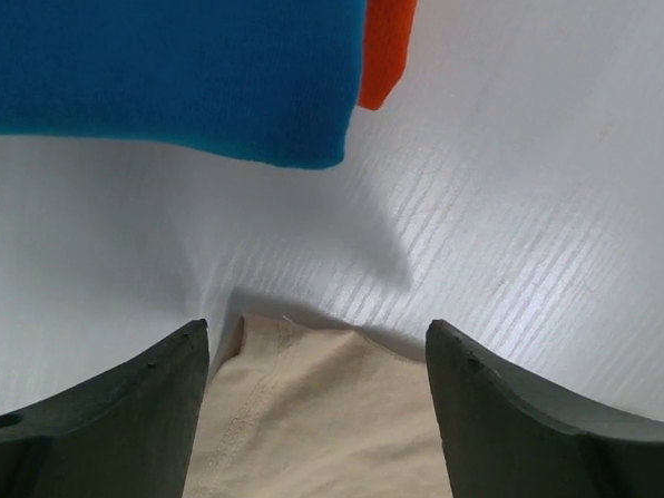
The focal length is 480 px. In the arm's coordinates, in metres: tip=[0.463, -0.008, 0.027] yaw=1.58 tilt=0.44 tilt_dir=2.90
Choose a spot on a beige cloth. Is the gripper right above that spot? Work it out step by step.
Beige cloth: pixel (319, 461)
Spot straight below the gripper: (311, 307)
Offset right in the picture ~ 0.003 m
Offset up in the picture ~ -0.075 m
Picture right, in the arm's axes = (cos(yaw), sin(yaw)) = (cos(1.58), sin(1.58)) = (-0.009, 1.000)
Picture up, in the arm's axes = (-sin(yaw), cos(yaw)) = (-1.000, -0.009)
Move = offset right * picture right + offset up * picture up = 0.003 * (-0.009, 1.000) + (-0.075) * (-1.000, -0.009) = (0.075, 0.004) m
Target = tip + move = (0.463, -0.008) + (0.075, 0.004) = (0.538, -0.004) m
Length of the move = sqrt(0.075**2 + 0.004**2) = 0.075 m
Lined up (within 0.02 m)? 0.075 >= 0.02, so no
